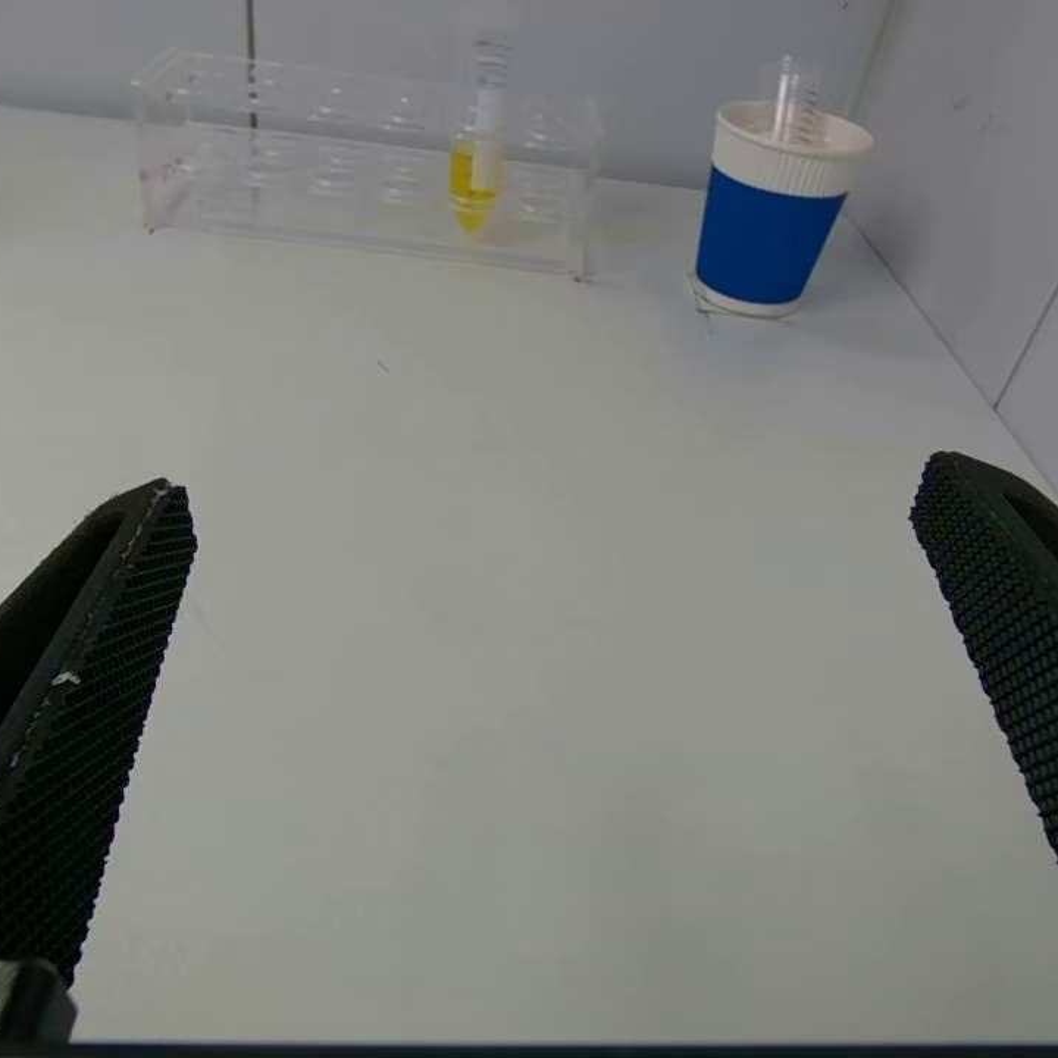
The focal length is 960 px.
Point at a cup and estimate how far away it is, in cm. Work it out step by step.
Location: (782, 181)
Endpoints: (756, 316), (792, 143)
Apparent size = √((792 - 756)² + (316 - 143)²) = 177 px
Real size ≈ 8.8 cm
Depth = focal length × real size / apparent size = 960 × 8.8 / 177 = 47.7 cm
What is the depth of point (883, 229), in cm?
60.2
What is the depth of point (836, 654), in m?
0.313
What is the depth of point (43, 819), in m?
0.083
